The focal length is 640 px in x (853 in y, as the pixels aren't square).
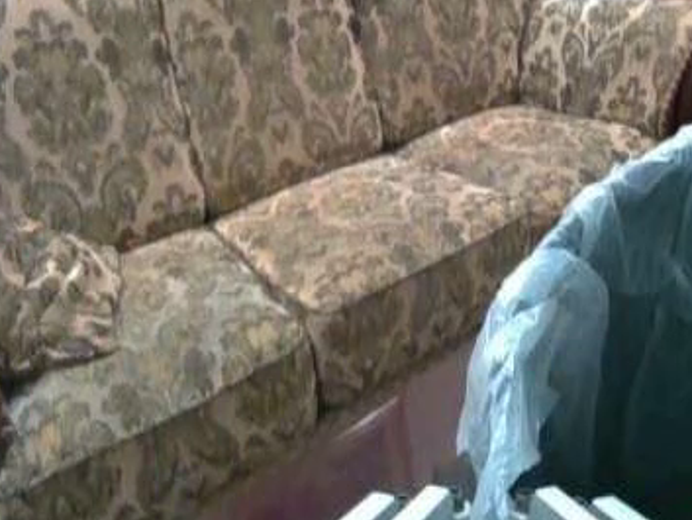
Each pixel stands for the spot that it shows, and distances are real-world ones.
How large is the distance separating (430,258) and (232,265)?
449 millimetres

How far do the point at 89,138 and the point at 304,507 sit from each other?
3.543 ft

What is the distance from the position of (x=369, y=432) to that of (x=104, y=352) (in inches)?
23.37

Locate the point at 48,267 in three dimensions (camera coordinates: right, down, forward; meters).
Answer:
(-0.553, 0.011, 1.306)

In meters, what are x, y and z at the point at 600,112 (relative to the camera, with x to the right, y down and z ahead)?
(0.766, -0.335, 1.836)

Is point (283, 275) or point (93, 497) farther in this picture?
point (283, 275)

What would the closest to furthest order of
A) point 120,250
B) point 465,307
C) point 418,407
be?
point 418,407
point 465,307
point 120,250

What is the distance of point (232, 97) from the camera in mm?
1748

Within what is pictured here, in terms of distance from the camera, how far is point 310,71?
182.9 cm

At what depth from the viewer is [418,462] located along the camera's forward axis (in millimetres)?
785

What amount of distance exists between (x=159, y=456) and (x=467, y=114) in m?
1.296

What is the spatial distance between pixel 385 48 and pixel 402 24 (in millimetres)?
79

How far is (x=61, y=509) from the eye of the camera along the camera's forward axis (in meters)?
1.089

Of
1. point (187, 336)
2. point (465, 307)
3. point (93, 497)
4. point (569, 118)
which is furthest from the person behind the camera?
point (569, 118)

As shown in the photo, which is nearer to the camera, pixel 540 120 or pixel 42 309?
pixel 42 309

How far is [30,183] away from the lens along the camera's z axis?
5.093ft

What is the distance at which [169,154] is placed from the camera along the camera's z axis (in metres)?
1.689

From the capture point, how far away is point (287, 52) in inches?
70.89

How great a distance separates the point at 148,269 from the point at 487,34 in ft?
3.904

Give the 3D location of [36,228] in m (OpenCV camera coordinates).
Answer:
(-0.616, -0.047, 1.404)

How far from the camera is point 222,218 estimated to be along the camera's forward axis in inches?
68.82

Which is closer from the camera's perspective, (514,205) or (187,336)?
(187,336)

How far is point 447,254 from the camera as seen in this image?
1.350 metres
